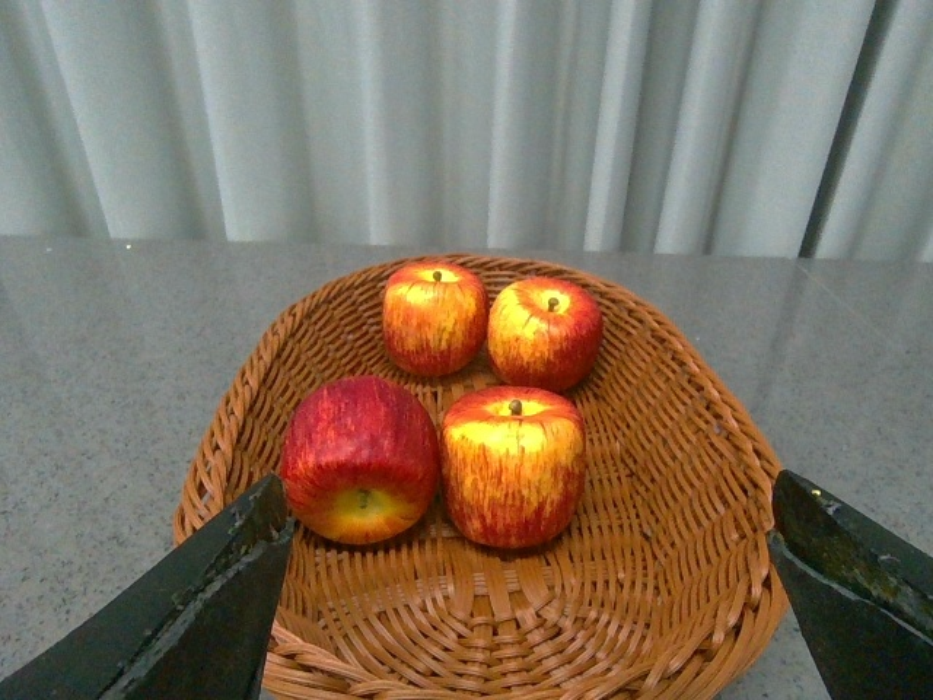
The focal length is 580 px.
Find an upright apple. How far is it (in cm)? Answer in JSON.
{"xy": [513, 464], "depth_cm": 23.7}
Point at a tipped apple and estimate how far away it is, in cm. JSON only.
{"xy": [360, 460], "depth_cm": 22.9}
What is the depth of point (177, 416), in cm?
37.5
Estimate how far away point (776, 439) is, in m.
0.36
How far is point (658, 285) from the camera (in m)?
0.58
